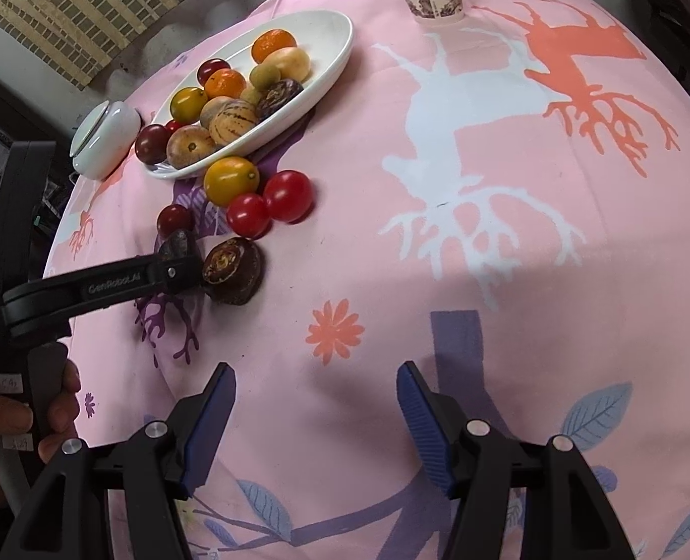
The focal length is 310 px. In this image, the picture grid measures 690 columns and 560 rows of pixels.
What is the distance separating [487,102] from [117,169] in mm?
488

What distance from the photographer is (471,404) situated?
12.4 cm

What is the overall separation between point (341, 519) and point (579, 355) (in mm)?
141

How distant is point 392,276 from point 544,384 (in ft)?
0.307

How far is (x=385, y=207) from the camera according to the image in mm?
173

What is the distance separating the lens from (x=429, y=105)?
182 mm

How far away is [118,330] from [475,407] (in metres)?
0.294

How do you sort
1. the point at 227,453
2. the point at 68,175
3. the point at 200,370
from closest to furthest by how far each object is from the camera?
the point at 227,453, the point at 200,370, the point at 68,175

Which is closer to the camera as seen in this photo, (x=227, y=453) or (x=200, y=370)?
(x=227, y=453)

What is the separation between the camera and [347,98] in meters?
0.213

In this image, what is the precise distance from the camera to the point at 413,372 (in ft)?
0.348

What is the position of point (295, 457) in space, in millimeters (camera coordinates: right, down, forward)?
(-25, 94, 143)

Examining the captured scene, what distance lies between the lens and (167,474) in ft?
0.186

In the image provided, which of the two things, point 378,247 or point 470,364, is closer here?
point 470,364

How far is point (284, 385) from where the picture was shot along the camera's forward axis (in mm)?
159

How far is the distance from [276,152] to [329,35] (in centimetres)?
16.0

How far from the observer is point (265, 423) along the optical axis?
0.155 meters

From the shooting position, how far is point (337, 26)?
23.0 centimetres

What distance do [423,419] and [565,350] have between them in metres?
0.082

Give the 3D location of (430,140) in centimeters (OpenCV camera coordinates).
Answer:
(5.4, -8.6, 17.4)

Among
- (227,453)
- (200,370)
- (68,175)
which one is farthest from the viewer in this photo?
(68,175)

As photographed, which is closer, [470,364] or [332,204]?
[470,364]

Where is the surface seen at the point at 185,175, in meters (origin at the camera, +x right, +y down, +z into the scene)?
(-0.123, -0.084, 0.210)
